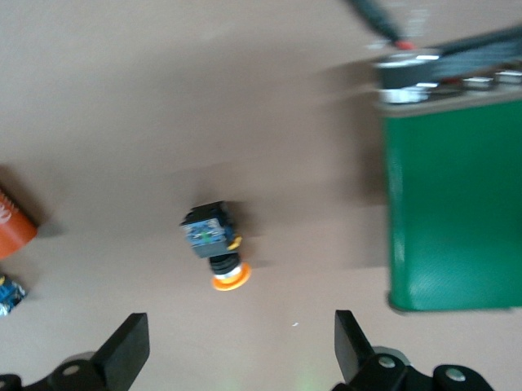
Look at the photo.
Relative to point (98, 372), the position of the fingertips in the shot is higher.
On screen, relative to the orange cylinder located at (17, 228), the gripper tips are lower.
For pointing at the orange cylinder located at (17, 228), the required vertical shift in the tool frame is up.
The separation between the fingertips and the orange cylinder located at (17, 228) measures 10.6in.
